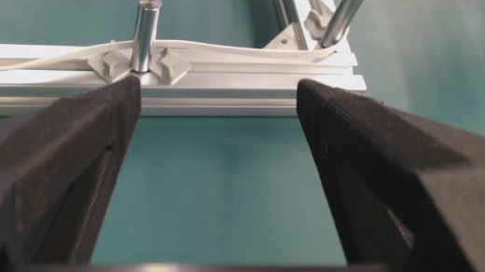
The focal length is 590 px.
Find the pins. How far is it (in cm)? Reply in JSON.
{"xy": [145, 33], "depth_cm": 32.1}
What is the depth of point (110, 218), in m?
0.31
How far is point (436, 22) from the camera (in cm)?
46.6
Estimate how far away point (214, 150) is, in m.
0.35
